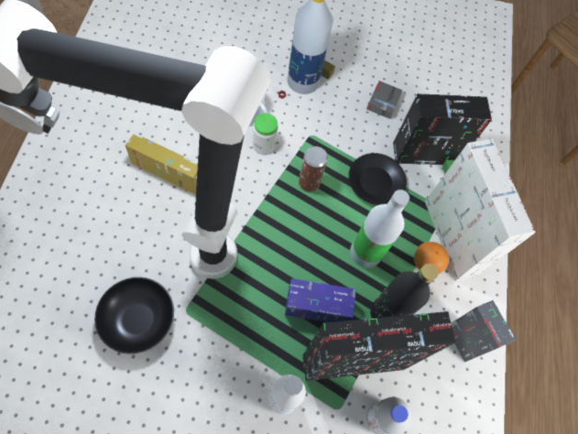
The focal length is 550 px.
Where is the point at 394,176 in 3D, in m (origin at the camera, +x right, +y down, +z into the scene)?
(0.264, -0.102, 1.361)

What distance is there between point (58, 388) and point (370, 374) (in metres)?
0.637

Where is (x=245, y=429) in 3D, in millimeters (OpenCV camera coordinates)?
(-88, 425, 1106)

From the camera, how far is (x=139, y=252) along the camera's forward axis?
1.233 meters

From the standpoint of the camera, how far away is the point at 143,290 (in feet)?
3.883

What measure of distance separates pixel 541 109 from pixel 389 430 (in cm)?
199.7

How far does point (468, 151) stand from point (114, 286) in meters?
0.783

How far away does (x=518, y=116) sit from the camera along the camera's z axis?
248.7 cm

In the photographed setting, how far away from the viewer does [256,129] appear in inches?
50.23

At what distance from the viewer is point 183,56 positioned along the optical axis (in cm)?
146.2

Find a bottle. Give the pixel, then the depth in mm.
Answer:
(310, 44), 1270 mm

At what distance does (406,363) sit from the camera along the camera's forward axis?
1.072 m

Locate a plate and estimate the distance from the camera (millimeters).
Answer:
(376, 178), 1360 millimeters

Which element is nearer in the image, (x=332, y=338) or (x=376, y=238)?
(x=332, y=338)

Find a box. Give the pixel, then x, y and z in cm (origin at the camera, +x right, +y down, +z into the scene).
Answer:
(320, 301), at (6.5, 17.7, 114.9)

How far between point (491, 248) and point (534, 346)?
46.51 inches

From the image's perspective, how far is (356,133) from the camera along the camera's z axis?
141.3 cm

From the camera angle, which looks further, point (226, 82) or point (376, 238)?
point (376, 238)

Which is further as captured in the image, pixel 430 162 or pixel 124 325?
pixel 430 162

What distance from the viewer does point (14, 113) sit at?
0.942 metres
